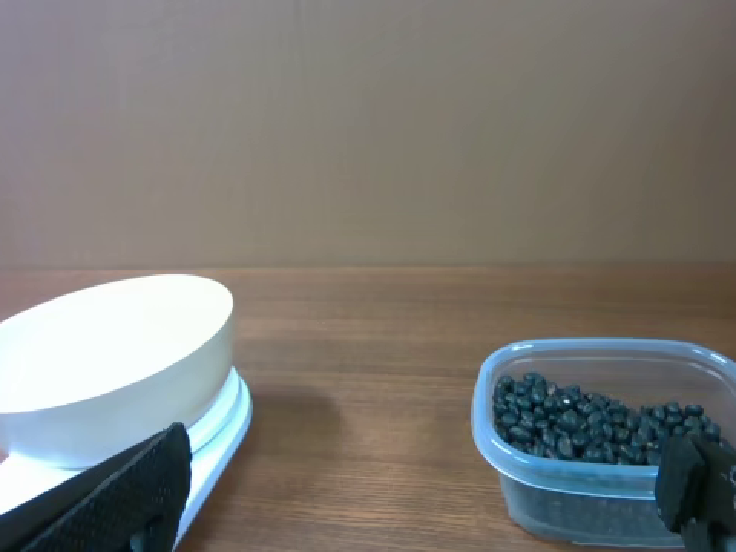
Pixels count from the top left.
Please say which way the bowl at 101,367 must be moved horizontally for it to be centred in this photo.
(A) right
(B) left
-> (A)
left or right: which way must the scale at 19,480 be moved to line up with the gripper?
(A) left
(B) right
-> (B)
To get the scale at 19,480 onto the bowl at 101,367, is the required image direction down or up?
(A) down
(B) up
-> (B)
Will the fingertips stop short of the bowl at 101,367 if the gripper is pushed forward 10cm?
(A) No
(B) Yes
-> (B)
